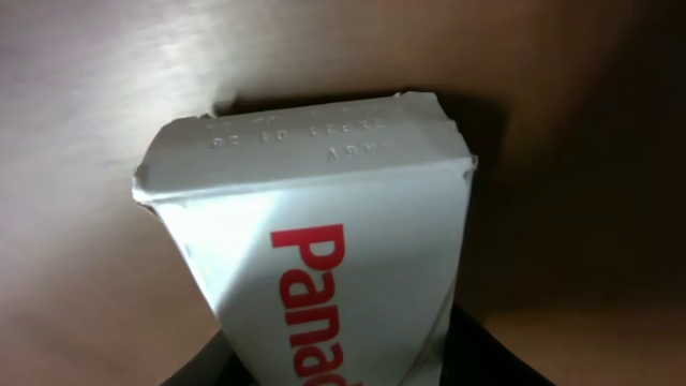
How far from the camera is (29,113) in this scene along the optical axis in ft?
0.25

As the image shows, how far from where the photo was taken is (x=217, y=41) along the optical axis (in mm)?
63

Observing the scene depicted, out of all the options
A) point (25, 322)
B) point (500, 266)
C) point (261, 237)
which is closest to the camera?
point (261, 237)

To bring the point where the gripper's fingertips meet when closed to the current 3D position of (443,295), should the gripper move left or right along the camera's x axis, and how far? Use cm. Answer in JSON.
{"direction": "right", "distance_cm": 2.0}

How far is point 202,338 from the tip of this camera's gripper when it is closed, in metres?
0.05

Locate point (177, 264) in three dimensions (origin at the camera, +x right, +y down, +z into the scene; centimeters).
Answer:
(-4.6, 2.1, 9.9)

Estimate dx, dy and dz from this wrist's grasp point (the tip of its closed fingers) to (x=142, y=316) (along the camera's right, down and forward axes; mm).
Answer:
(-66, 7, 20)

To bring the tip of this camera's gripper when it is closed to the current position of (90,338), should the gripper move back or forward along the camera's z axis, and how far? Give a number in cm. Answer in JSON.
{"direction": "forward", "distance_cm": 3.0}

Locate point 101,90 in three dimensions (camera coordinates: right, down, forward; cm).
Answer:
(-4.9, -2.1, 7.1)

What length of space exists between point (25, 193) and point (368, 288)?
9.2 cm

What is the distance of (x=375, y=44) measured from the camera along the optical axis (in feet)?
0.21

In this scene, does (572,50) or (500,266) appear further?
(500,266)

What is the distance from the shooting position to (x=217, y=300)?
64 mm

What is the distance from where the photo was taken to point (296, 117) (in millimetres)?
67

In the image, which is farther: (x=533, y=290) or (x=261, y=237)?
(x=533, y=290)

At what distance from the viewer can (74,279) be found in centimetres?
10.8

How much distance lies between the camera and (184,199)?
0.06 m

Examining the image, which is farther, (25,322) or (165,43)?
(25,322)

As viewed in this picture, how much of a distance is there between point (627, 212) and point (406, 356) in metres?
0.07

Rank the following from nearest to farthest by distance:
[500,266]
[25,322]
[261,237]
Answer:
[261,237] < [500,266] < [25,322]

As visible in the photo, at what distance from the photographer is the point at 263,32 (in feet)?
0.20

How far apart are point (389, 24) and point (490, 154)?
1.46 inches

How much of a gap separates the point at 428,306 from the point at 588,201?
0.168ft

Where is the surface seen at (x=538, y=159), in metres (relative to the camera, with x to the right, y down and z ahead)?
(0.045, -0.007, 0.079)

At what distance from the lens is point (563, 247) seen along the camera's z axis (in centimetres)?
9.2

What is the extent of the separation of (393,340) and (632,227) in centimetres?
7.0

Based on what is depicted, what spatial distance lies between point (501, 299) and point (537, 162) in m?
0.05
